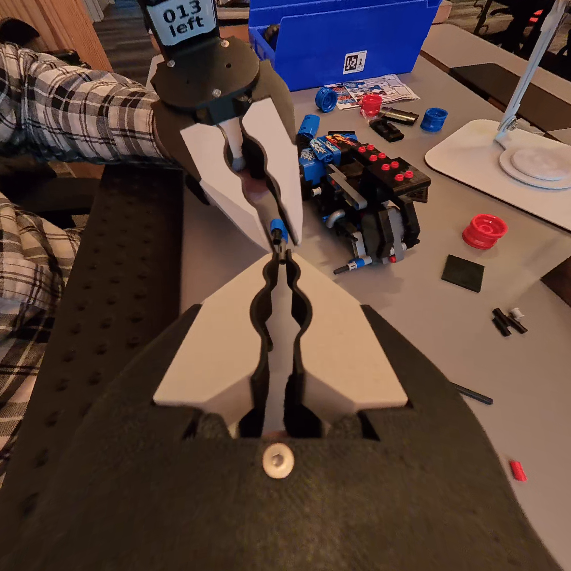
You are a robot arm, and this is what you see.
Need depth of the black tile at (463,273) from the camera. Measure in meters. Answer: I'd estimate 0.249 m.
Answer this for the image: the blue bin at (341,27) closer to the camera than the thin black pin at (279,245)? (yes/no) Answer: No
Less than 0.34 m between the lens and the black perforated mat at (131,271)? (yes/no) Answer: Yes
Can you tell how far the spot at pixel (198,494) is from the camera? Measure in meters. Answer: 0.046 m, roughly.
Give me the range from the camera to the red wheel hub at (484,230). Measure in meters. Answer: About 0.263 m from the camera.
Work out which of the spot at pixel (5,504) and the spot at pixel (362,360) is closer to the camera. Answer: I'd say the spot at pixel (362,360).
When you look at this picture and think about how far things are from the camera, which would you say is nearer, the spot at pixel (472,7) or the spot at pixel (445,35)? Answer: The spot at pixel (445,35), it seems.
